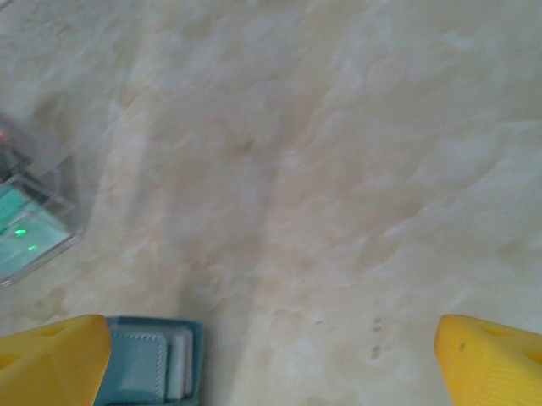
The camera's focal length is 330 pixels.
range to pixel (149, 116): 11.4 inches
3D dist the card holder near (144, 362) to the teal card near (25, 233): 7.0 inches
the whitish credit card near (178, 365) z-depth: 7.4 inches
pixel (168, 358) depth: 7.3 inches
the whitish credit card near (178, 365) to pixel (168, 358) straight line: 0.3 inches
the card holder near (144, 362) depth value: 7.1 inches
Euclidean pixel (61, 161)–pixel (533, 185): 14.1 inches
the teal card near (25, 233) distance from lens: 10.9 inches
